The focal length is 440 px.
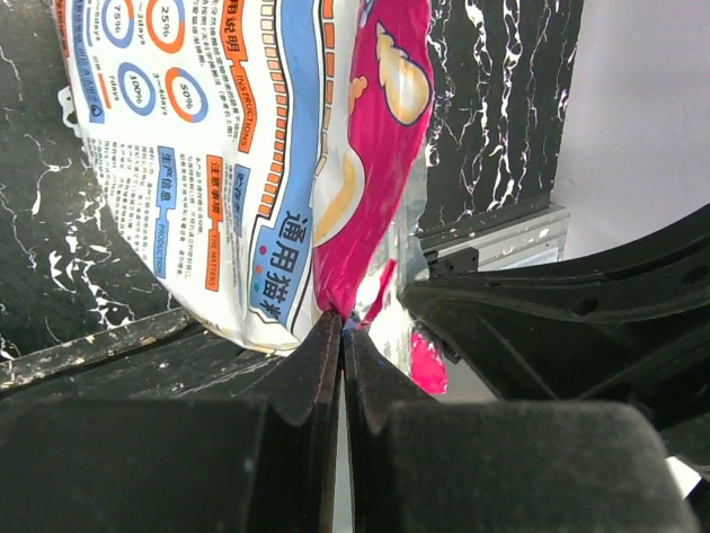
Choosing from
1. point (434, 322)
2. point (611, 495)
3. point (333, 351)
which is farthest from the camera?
point (434, 322)

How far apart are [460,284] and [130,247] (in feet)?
0.998

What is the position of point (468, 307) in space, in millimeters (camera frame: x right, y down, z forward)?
(47, 17, 186)

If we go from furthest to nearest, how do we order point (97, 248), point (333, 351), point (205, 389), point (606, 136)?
point (606, 136), point (205, 389), point (97, 248), point (333, 351)

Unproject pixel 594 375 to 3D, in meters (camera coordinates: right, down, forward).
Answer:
(0.087, 0.040, 0.160)

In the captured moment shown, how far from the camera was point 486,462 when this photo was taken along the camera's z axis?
3.1 cm

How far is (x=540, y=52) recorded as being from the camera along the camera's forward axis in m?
0.534

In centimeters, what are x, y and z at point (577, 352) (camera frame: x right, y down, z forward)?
(8.3, 3.2, 16.5)

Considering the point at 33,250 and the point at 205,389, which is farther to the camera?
the point at 205,389

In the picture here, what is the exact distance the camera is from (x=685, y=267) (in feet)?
0.442

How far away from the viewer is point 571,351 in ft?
0.545

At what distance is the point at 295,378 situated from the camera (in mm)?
90

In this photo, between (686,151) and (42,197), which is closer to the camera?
(42,197)

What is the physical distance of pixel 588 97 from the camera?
577mm

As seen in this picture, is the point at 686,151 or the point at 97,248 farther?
the point at 686,151

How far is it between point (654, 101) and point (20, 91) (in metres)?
0.625

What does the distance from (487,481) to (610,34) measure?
656 millimetres

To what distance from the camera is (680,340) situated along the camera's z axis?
0.433ft

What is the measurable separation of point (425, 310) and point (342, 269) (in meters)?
0.068

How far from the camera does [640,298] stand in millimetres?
139

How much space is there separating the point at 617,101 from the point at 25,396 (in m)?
0.718

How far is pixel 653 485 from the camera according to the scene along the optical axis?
31mm

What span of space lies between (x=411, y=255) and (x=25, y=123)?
0.988 ft
